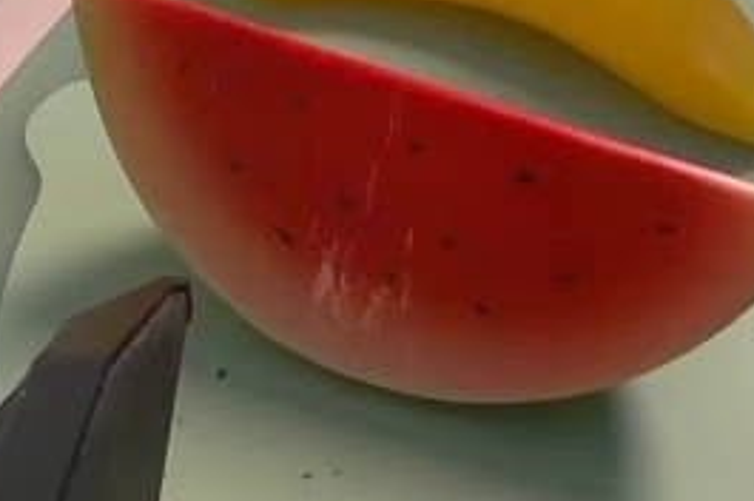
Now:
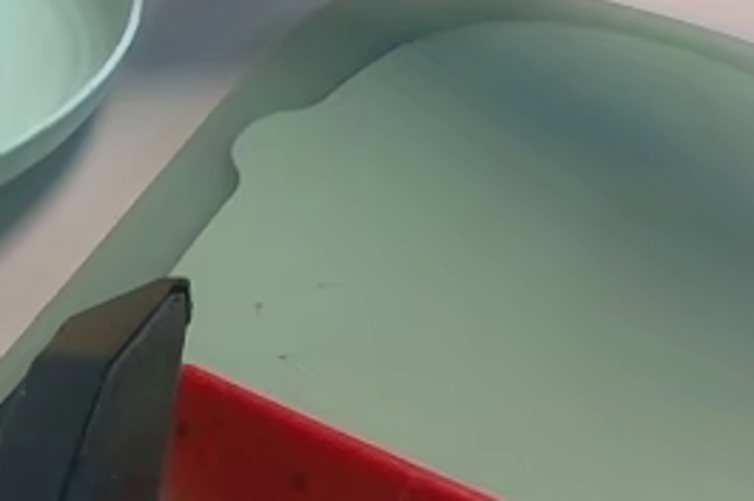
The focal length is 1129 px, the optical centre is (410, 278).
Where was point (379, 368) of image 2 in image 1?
hidden
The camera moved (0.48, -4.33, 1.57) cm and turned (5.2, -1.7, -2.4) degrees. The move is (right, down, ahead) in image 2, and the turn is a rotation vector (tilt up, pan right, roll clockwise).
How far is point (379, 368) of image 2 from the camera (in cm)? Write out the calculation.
In image 1: hidden, so can't triangulate
Depth by eye ≈ 27.1 cm
